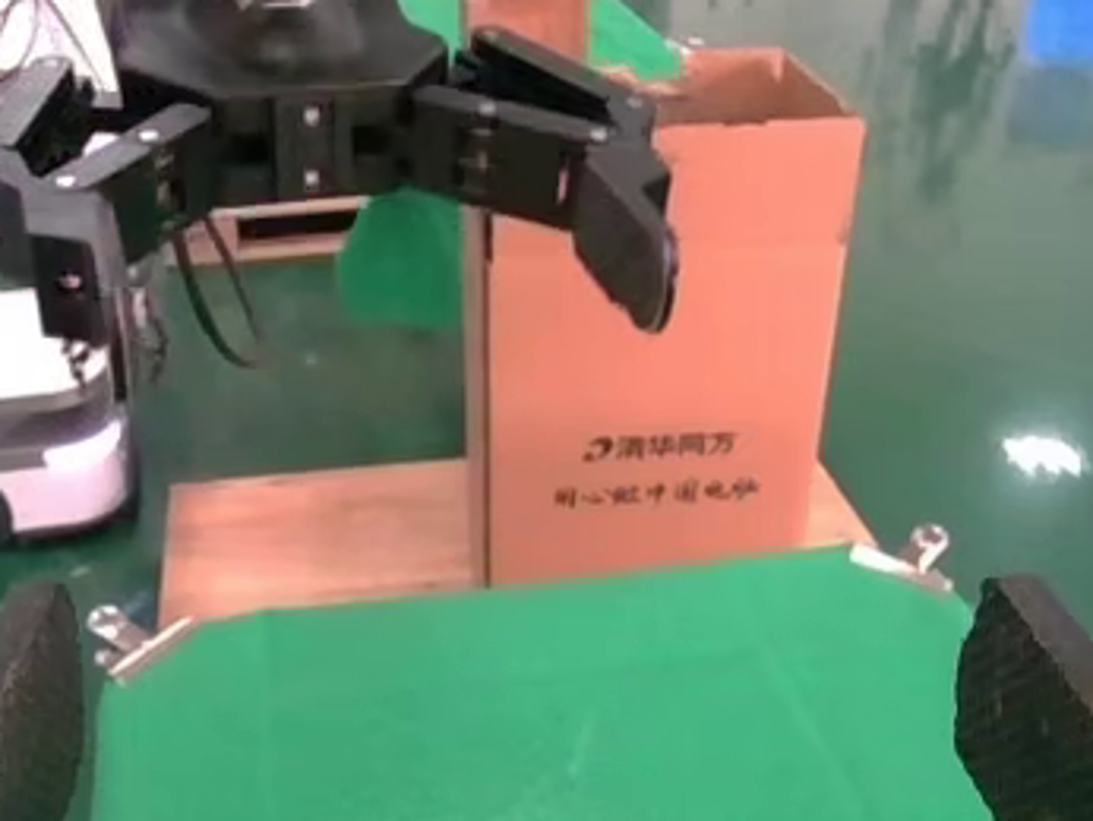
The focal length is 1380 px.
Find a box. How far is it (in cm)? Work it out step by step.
Location: (642, 431)
Edge pixels: (465, 317), (835, 317)
Apparent size = 835 − 465 = 370 px
True size ≈ 44.9 cm
Depth = focal length × true size ÷ apparent size = 1380 × 44.9 ÷ 370 = 167.5 cm
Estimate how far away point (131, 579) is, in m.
2.415
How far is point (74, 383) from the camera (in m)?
2.398
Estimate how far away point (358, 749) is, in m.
0.868
